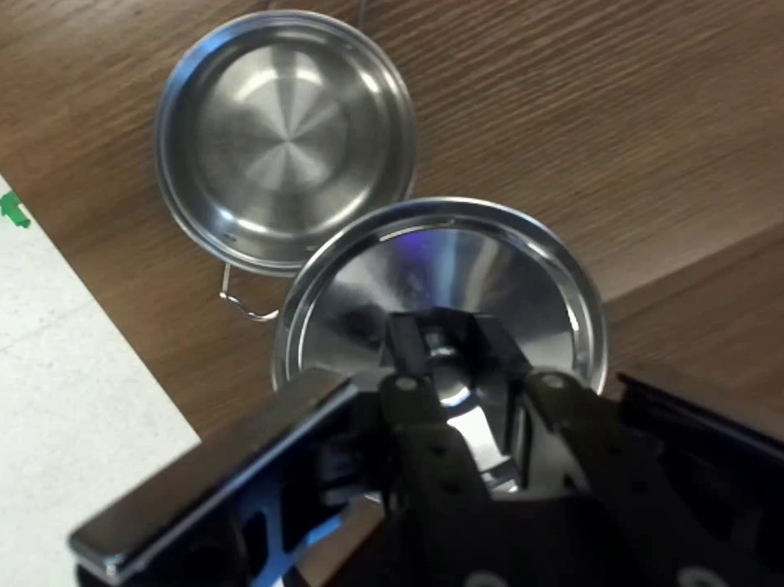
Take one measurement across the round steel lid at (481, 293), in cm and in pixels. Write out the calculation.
Actual span ≈ 9.3 cm
Edge pixels: (290, 292), (598, 295)
Apparent span = √((598 − 290)² + (295 − 292)²) = 308 px
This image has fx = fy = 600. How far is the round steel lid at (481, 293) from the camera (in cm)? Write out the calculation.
Distance = focal length × actual span ÷ apparent span = 600 × 9.3 ÷ 308 = 18.1 cm
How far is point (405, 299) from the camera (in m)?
0.18
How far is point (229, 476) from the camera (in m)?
0.10
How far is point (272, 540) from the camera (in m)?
0.10
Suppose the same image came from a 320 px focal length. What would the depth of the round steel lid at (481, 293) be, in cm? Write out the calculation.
Distance = focal length × actual span ÷ apparent span = 320 × 9.3 ÷ 308 = 9.7 cm
